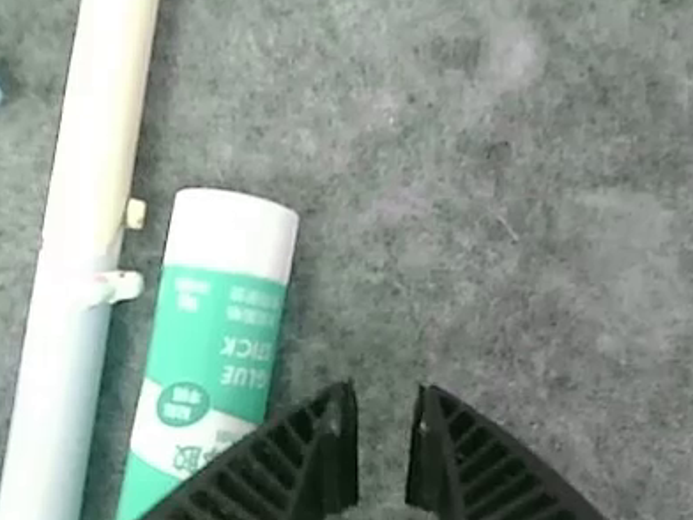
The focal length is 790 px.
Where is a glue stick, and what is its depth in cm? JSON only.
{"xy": [213, 340], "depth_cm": 12.1}
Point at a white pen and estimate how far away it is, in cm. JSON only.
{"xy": [89, 214], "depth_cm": 12.8}
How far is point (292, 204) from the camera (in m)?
0.141
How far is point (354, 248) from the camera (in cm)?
14.1
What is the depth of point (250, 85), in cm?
14.3
